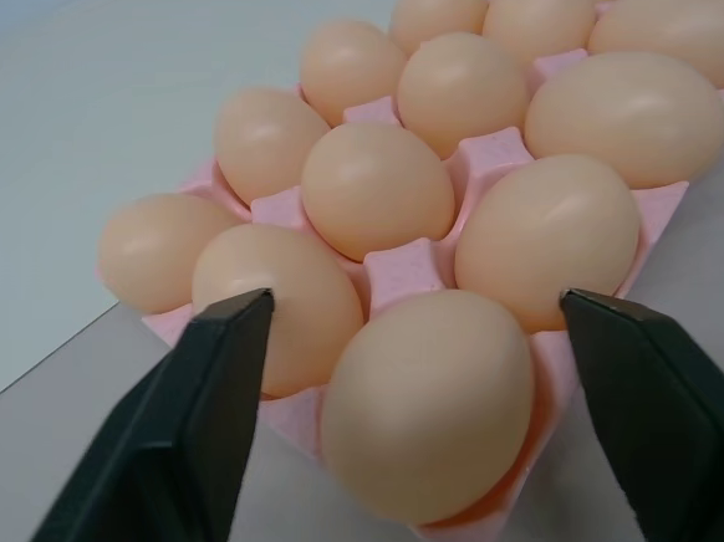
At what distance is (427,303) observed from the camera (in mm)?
95

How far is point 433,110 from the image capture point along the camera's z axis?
0.14m

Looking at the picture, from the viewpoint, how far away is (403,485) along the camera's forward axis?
83mm

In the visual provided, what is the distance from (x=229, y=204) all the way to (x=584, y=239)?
10.6cm

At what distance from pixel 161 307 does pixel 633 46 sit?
15.7 centimetres

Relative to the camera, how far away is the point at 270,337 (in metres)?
0.11

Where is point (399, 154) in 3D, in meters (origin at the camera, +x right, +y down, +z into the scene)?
(0.010, -0.031, 0.130)

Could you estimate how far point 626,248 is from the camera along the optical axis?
105mm

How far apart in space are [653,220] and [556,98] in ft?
0.13

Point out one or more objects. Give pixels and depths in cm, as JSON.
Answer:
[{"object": "pale orange-tan egg", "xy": [429, 403], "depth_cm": 8.2}]

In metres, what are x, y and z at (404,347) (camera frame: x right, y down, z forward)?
(0.008, 0.014, 0.088)

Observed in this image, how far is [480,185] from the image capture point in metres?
0.13

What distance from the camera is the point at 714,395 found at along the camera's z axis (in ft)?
0.20

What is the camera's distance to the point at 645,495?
0.07m

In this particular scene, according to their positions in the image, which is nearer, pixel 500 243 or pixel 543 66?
pixel 500 243

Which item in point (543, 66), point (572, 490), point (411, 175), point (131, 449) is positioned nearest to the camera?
point (131, 449)

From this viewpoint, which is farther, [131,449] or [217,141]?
[217,141]

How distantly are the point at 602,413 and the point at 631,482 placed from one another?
0.041ft
